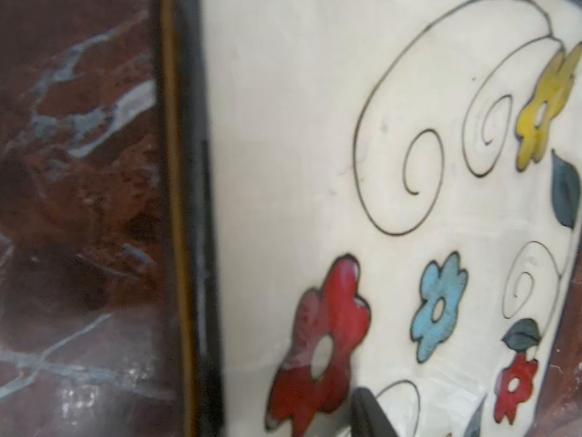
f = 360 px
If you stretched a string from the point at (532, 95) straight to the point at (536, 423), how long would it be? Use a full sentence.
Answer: The estimated distance from the point at (536, 423) to the point at (532, 95) is 21.6 cm.
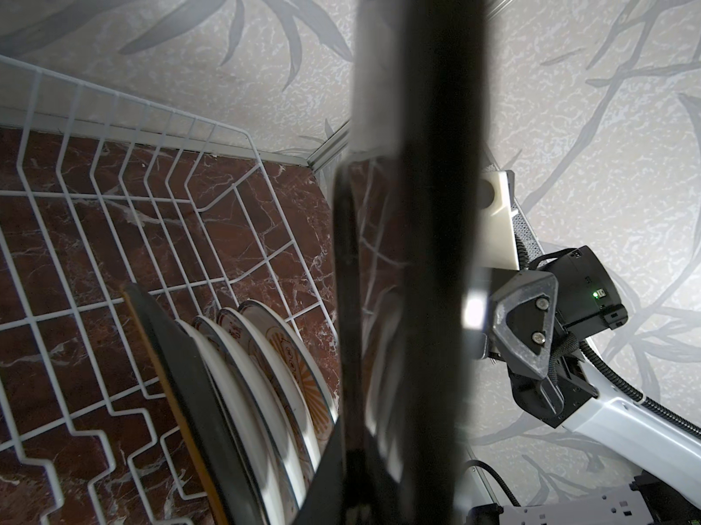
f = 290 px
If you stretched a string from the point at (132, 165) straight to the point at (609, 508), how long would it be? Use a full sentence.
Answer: The estimated distance from the point at (609, 508) to the point at (132, 165) is 73.5 cm.
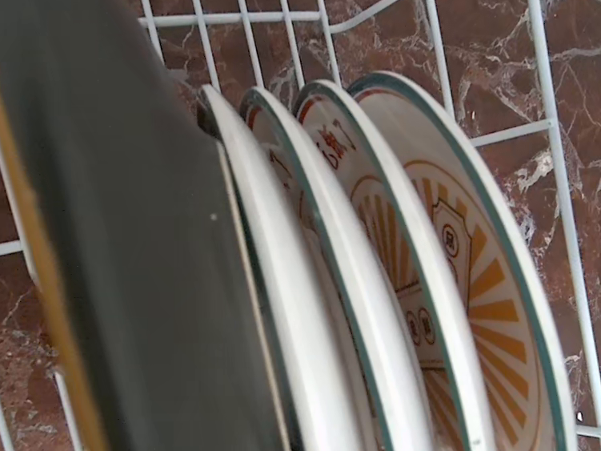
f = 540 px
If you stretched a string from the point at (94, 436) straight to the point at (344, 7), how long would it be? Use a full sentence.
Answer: The estimated distance from the point at (344, 7) to the point at (94, 436) is 33.5 cm.
